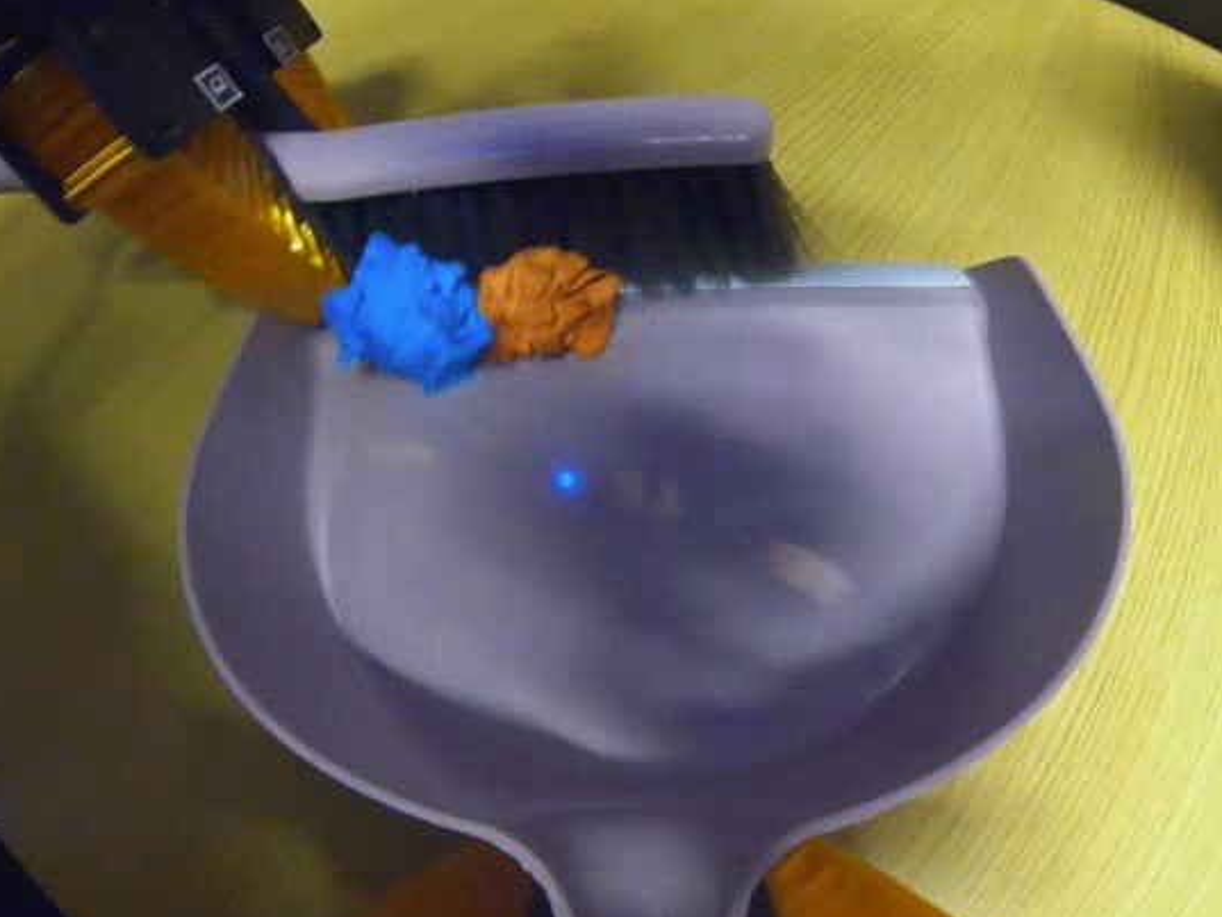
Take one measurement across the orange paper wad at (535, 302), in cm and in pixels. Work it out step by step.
Actual span ≈ 3.4 cm
Edges: (478, 307), (618, 297)
Span in pixels = √((618 − 478)² + (307 − 297)²) = 140 px
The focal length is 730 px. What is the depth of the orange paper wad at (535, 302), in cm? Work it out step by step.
Depth = focal length × actual span ÷ span in pixels = 730 × 3.4 ÷ 140 = 17.7 cm
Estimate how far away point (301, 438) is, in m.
0.175
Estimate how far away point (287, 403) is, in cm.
17.2
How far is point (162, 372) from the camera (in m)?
0.188
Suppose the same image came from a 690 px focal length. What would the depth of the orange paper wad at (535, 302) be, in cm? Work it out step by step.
Depth = focal length × actual span ÷ span in pixels = 690 × 3.4 ÷ 140 = 16.8 cm
